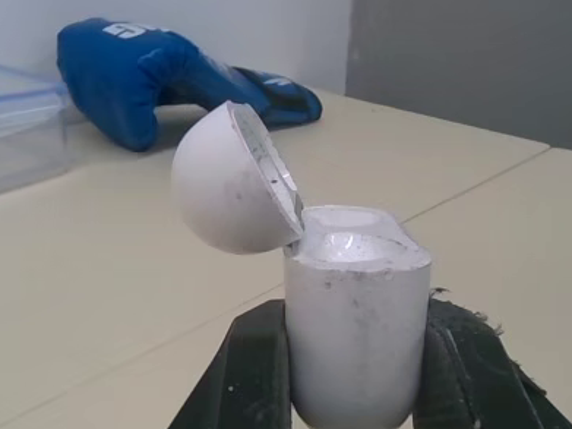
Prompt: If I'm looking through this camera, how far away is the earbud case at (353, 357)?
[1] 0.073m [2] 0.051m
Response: [1]

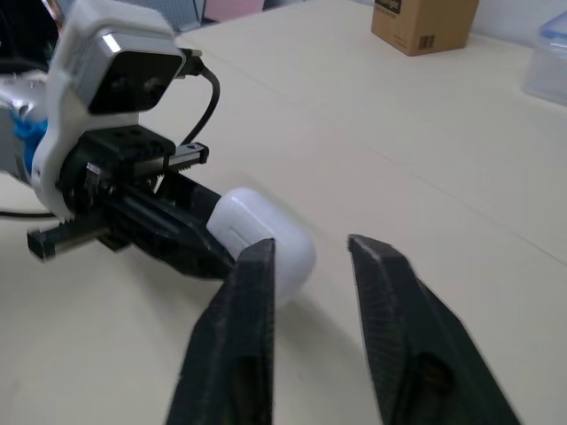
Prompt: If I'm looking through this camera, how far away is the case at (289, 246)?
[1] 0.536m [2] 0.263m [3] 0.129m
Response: [3]

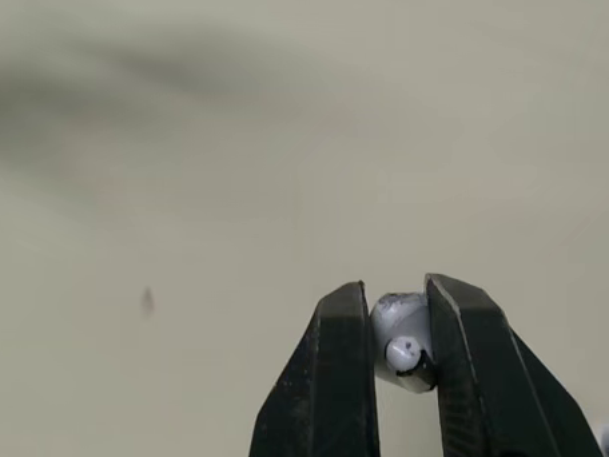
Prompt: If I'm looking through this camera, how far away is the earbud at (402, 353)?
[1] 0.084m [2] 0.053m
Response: [1]

